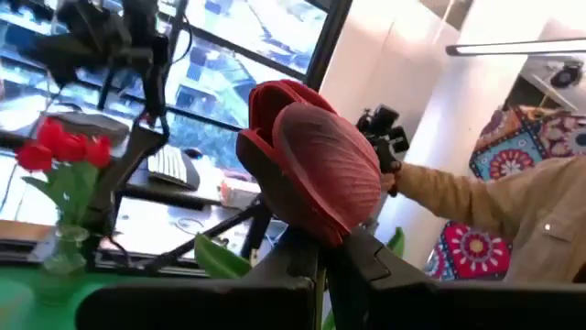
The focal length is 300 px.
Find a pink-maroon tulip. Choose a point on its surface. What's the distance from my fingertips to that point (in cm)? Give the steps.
Where the fingertips would meet: pixel (323, 220), depth ≈ 11.0 cm
Pink-maroon tulip: pixel (316, 170), depth ≈ 8.5 cm
Forward = object depth - fingertip depth = 8.5 - 11.0 = -2.5 cm
Right of the fingertips ≈ -0.4 cm
Down from the fingertips ≈ -1.8 cm
Total distance = √(forward² + right² + down²) = √((-2.5)² + (-0.4)² + (-1.8)²) = 3.1 cm
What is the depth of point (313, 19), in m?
3.295
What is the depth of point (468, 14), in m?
2.915
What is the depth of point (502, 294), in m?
0.034
